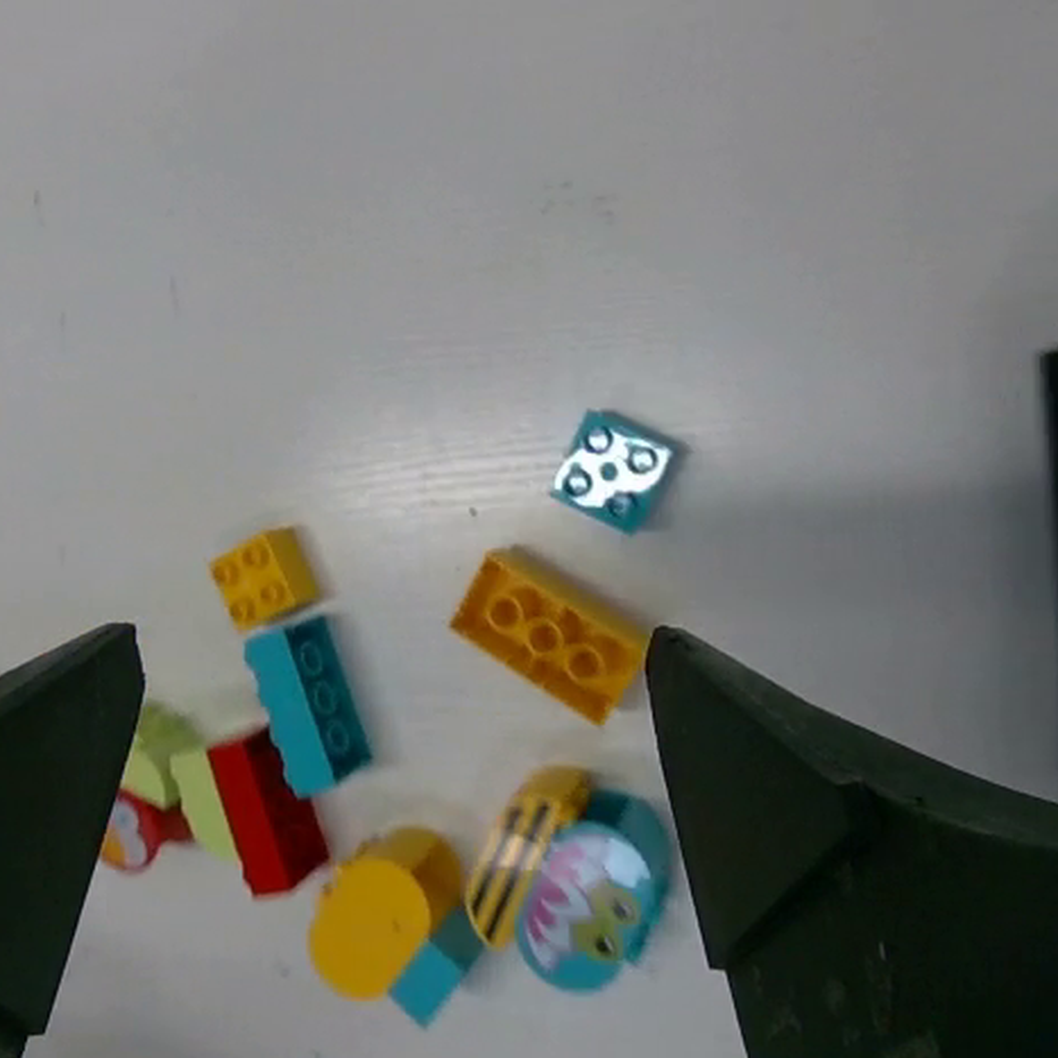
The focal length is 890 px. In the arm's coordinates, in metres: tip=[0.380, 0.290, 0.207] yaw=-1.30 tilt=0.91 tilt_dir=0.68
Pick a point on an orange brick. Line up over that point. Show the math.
Orange brick: at (542, 635)
Going straight down, the gripper lands at: (646, 565)
Offset right in the picture: about -0.032 m
Offset up in the picture: about -0.024 m
Picture right, in the arm's axes = (cos(yaw), sin(yaw)) = (cos(-1.30), sin(-1.30)) = (0.267, -0.964)
Picture up, in the arm's axes = (-sin(yaw), cos(yaw)) = (0.964, 0.267)
Move = offset right * picture right + offset up * picture up = -0.032 * (0.267, -0.964) + (-0.024) * (0.964, 0.267) = (-0.032, 0.024) m
Target = tip + move = (0.380, 0.290) + (-0.032, 0.024) = (0.348, 0.314) m
Distance to move = sqrt((-0.032)^2 + 0.024^2) = 0.040 m
Lined up already (within 0.02 m)? 0.040 >= 0.02, so no
